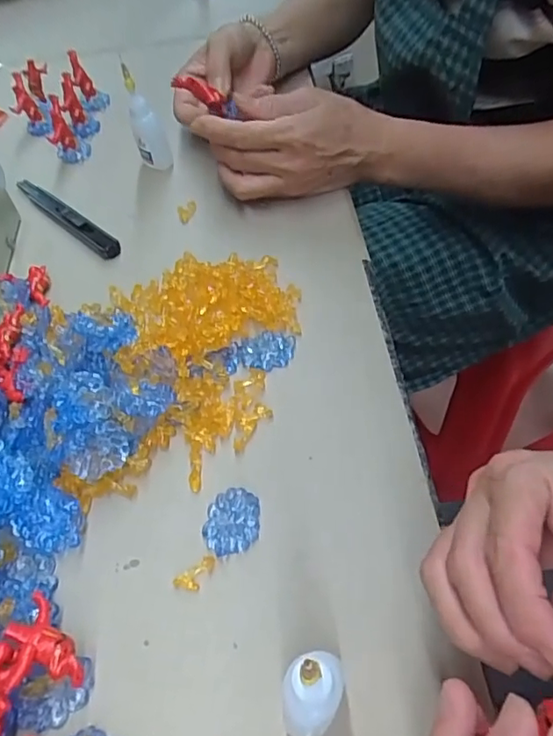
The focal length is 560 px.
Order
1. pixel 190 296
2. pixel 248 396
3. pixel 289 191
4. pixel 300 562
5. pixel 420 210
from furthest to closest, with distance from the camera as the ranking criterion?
pixel 420 210 → pixel 289 191 → pixel 190 296 → pixel 248 396 → pixel 300 562

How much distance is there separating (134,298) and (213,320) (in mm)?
76

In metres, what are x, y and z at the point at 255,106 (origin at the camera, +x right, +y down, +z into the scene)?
(-0.016, -0.201, 0.428)

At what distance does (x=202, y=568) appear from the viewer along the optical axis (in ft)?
0.986

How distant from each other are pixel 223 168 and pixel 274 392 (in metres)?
0.206

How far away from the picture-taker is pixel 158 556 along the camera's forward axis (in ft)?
1.020

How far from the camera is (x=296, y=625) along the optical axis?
0.279m

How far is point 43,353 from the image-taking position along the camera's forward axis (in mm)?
378

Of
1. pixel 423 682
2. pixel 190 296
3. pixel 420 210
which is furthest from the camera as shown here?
pixel 420 210

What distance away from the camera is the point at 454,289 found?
0.571m

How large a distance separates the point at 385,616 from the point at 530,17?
452mm

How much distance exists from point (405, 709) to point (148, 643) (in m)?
0.128

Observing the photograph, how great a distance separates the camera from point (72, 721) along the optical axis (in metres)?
0.266

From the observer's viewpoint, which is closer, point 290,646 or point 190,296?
point 290,646

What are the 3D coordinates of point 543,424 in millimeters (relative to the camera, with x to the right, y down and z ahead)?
(525, 110, 1099)

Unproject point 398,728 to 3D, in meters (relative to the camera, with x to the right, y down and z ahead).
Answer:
(0.055, 0.163, 0.253)

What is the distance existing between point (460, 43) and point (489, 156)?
0.099 metres

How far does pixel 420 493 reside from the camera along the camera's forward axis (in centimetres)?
31.8

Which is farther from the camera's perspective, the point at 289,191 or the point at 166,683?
the point at 289,191

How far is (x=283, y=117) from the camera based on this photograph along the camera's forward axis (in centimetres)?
42.2

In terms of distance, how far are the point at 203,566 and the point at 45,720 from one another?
99 millimetres

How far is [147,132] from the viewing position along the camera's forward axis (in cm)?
49.3
